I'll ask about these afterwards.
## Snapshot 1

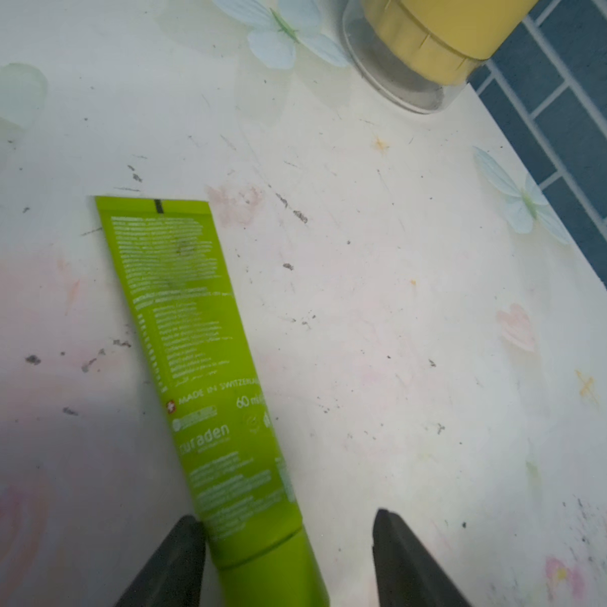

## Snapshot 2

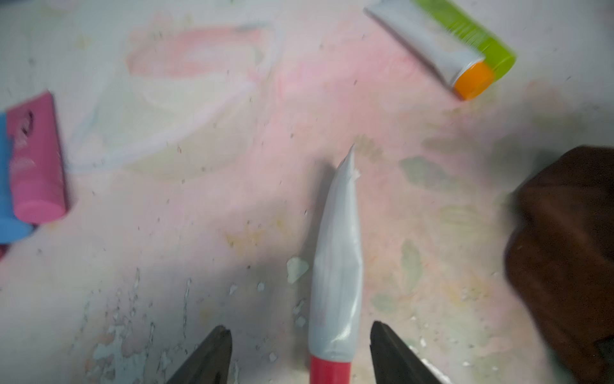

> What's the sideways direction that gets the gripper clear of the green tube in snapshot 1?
right
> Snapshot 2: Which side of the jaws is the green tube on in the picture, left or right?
right
